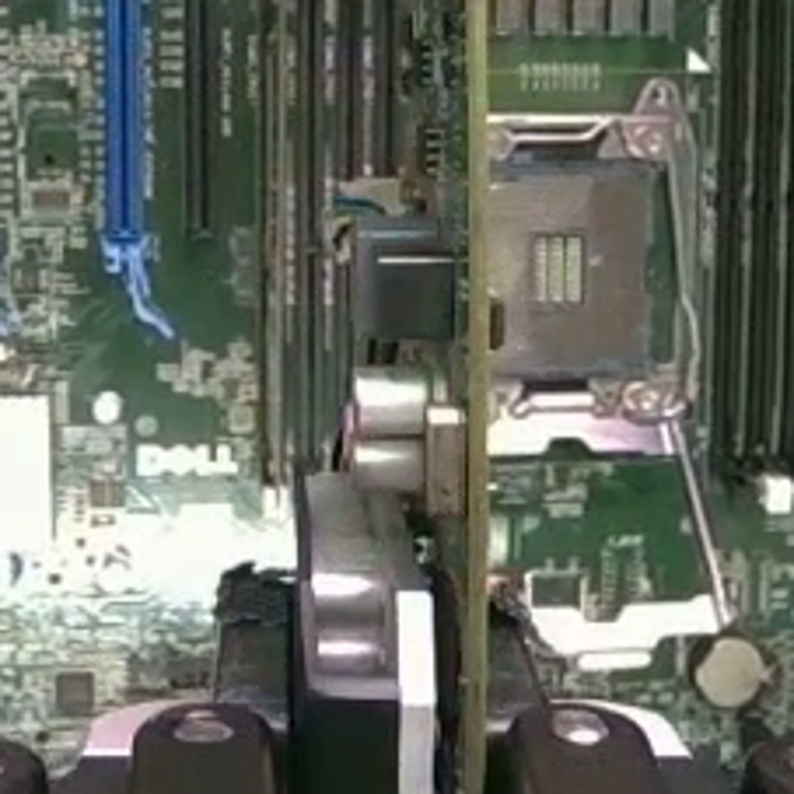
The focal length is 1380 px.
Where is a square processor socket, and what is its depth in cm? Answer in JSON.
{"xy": [575, 267], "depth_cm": 37.0}
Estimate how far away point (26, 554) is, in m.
0.363
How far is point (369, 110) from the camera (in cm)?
36.3
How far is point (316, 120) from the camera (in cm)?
36.1
